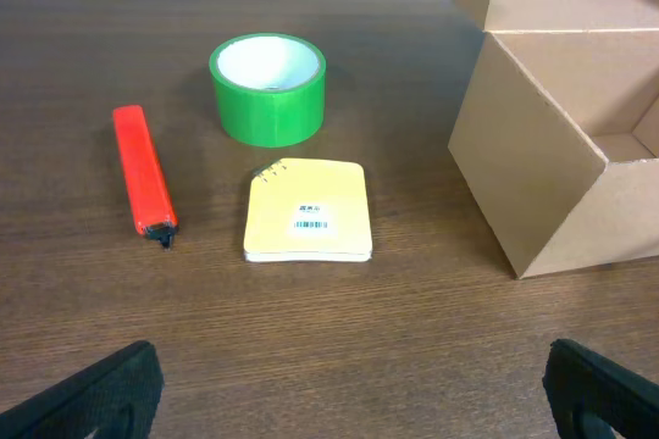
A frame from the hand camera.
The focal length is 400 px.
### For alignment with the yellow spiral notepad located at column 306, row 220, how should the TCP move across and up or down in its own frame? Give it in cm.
3 centimeters left, 4 centimeters down

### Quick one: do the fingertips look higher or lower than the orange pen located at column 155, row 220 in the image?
lower

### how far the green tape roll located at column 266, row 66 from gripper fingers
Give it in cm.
30 centimeters

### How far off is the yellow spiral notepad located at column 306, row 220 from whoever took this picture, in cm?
26 centimeters

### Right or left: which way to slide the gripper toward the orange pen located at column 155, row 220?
left

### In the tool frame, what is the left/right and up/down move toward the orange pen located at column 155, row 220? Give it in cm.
12 centimeters left, 3 centimeters down

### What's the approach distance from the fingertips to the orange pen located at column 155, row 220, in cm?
13 centimeters

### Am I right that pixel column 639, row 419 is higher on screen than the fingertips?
no

